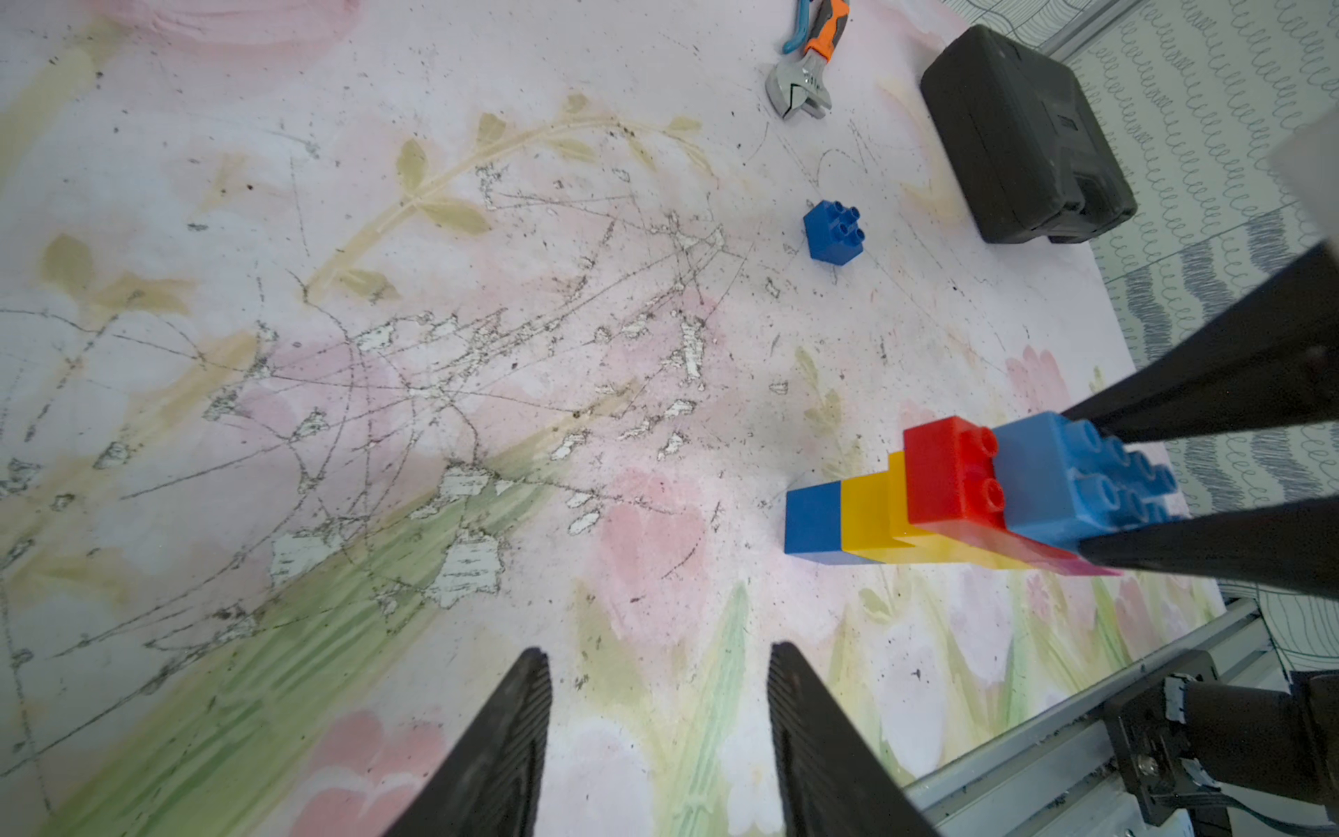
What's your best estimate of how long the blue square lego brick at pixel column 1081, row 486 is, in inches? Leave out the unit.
1.8
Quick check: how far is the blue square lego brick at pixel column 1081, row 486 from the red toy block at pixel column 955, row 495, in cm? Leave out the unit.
3.2
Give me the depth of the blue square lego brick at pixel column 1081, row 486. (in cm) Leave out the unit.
13.4
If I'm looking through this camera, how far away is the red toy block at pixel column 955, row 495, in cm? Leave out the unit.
14.3
